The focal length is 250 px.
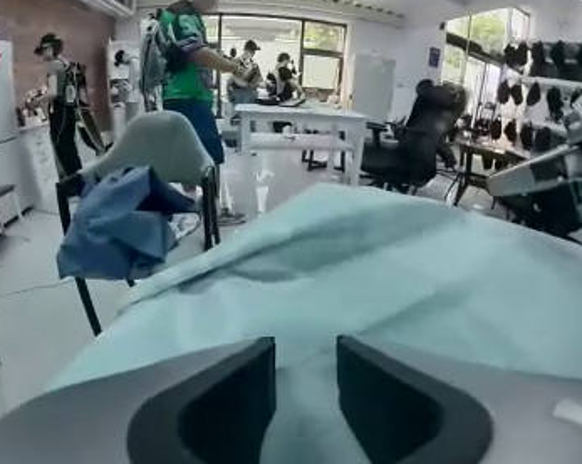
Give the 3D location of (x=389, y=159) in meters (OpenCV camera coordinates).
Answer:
(0.741, -0.543, 1.775)

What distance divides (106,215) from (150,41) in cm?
120.0

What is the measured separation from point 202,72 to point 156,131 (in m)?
0.72

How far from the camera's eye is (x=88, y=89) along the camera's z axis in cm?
312.9

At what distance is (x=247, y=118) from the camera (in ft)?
4.20

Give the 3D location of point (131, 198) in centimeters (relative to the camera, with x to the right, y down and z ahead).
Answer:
(-43.5, -8.8, 63.5)

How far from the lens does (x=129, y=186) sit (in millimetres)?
640

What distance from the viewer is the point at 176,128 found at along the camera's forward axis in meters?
0.85

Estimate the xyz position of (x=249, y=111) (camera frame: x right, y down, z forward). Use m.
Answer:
(-0.228, -0.635, 1.253)

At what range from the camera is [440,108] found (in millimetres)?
1610

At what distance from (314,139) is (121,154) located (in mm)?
1254

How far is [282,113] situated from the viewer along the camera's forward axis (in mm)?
1273

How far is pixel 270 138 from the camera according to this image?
1.68 meters

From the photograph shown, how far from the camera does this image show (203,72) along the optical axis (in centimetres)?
131.3

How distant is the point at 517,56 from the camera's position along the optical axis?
5.631ft
